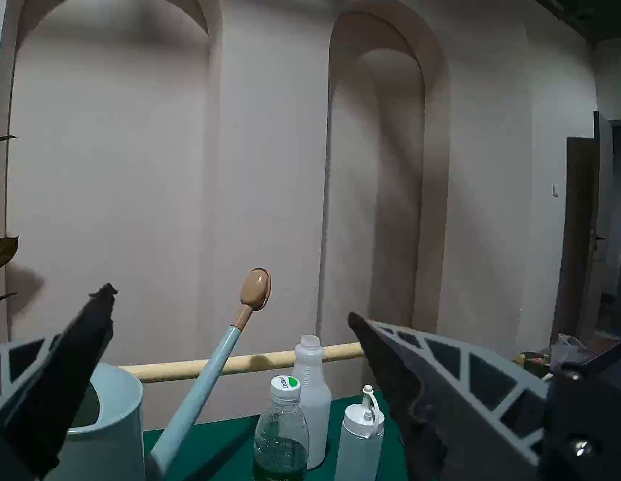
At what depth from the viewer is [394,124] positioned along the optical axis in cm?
203.7

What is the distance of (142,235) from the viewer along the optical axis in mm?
1380

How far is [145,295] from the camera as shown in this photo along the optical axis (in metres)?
1.409

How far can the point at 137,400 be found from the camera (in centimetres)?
27.0

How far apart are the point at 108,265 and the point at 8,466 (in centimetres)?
147.8

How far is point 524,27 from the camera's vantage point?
236.3cm

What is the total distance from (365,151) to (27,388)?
198.4 cm

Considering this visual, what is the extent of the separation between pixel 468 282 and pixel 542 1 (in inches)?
106.93

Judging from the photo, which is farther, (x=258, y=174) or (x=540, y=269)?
(x=540, y=269)

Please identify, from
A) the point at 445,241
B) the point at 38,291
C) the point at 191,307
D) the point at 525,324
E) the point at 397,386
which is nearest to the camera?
the point at 397,386

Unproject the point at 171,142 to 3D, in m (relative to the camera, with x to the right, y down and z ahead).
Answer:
(-0.571, -0.414, 1.401)

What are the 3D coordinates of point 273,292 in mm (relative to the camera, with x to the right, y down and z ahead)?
(-149, 222, 1510)

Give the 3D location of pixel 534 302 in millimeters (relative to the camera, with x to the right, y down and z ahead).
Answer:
(1925, 534, 3098)

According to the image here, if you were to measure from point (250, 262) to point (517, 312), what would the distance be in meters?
2.028

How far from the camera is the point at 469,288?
7.150ft

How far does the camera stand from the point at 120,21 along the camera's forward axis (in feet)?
4.074

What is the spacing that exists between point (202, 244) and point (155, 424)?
0.797 m

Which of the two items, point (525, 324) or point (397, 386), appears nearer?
point (397, 386)

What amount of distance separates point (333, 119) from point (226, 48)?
2.298 ft

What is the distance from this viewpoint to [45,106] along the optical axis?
44.71 inches

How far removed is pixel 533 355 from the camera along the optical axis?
9.551 ft

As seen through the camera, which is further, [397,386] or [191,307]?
[191,307]

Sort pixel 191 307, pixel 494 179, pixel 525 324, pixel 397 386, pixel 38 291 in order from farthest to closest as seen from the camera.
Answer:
pixel 525 324 > pixel 494 179 > pixel 191 307 > pixel 38 291 > pixel 397 386
